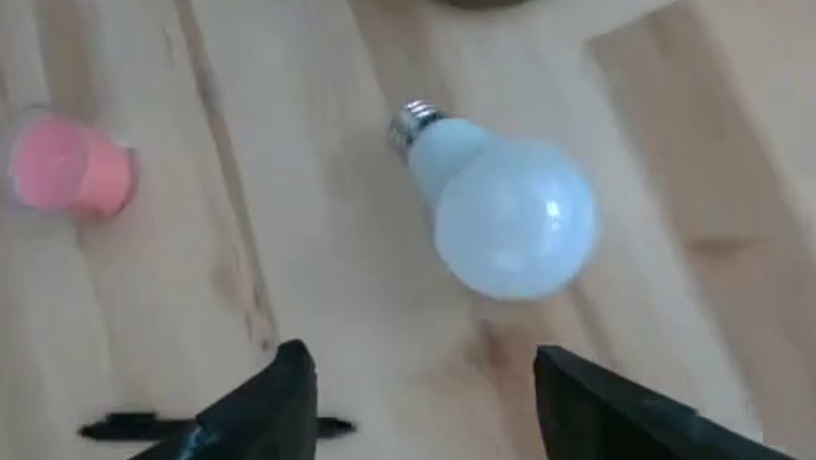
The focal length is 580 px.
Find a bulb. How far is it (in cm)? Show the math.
Location: (504, 189)
Endpoints: (419, 187), (592, 244)
Size in the image = √((592 - 419)² + (244 - 187)²) = 182 px
Actual size ≈ 6.5 cm
Distance from the camera = focal length × actual size / size in the image = 580 × 6.5 / 182 = 20.7 cm
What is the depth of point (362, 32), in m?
0.27
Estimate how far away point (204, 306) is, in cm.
27.9
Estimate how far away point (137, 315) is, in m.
0.29
